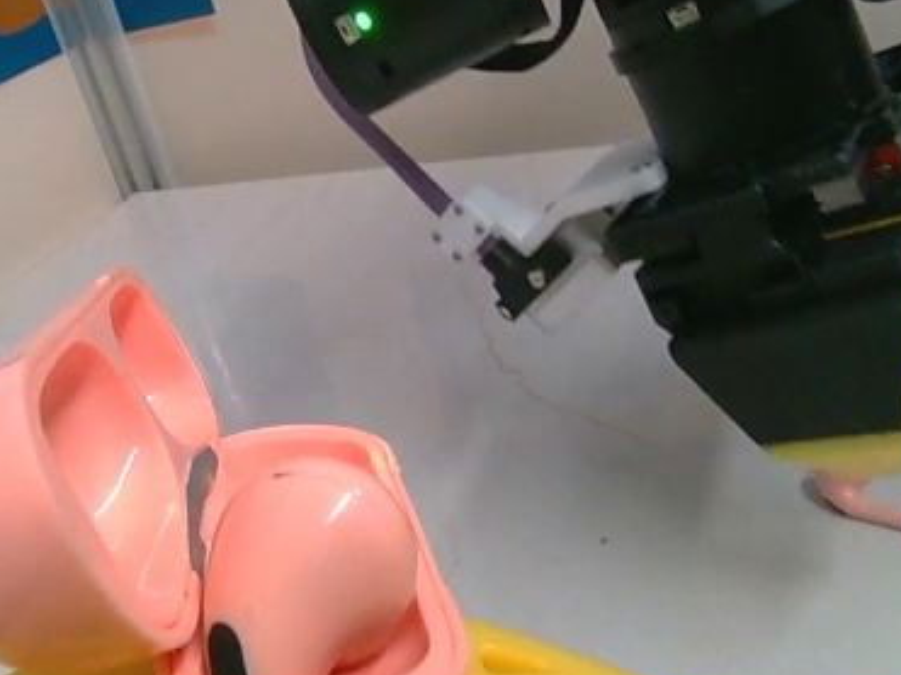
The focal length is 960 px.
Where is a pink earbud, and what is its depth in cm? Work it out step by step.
Pixel: (312, 566)
Opposite edges: (205, 581), (414, 581)
Size in the image = 414 - 205 = 209 px
Physical size ≈ 1.5 cm
Distance = focal length × physical size / size in the image = 960 × 1.5 / 209 = 6.9 cm
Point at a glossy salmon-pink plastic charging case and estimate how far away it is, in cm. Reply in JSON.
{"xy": [47, 525], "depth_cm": 5.4}
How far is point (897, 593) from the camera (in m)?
0.268
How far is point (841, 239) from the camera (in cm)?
23.0
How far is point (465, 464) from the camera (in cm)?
37.5
